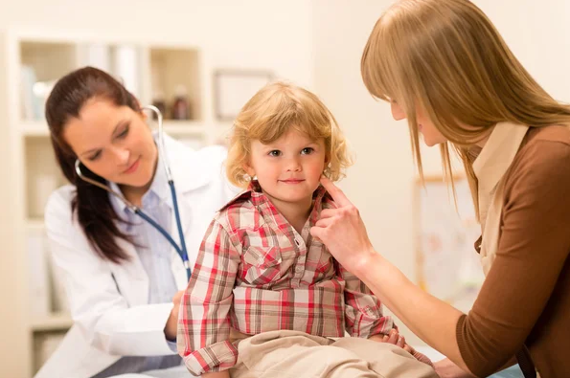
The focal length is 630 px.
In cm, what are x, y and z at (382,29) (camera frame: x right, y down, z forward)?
(17, -28, 109)

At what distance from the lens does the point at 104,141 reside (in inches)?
69.3

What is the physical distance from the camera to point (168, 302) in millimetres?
1860

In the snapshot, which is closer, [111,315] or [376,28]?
[376,28]

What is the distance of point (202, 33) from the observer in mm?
3748

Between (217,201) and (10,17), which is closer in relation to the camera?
(217,201)

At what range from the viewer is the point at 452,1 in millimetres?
1054

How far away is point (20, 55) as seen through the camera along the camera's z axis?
10.1 ft

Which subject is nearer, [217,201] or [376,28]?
[376,28]

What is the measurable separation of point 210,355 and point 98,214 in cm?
87

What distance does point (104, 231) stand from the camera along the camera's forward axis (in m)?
1.88

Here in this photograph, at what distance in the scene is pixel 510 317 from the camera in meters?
0.97

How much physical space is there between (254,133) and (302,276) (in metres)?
0.30

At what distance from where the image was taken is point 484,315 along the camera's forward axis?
3.24 feet

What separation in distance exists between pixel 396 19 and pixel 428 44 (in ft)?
0.26

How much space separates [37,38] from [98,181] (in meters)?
1.39

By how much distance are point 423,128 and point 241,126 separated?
365 millimetres

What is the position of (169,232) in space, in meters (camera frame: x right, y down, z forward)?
(-0.34, 0.13, 1.86)

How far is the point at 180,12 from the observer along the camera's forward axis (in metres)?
3.69

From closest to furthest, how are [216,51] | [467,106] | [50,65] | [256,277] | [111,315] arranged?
[467,106], [256,277], [111,315], [50,65], [216,51]

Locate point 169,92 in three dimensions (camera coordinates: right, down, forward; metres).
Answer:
(-0.64, -0.54, 3.50)

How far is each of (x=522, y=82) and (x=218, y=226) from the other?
0.62 m

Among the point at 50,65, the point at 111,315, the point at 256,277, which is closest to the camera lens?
the point at 256,277
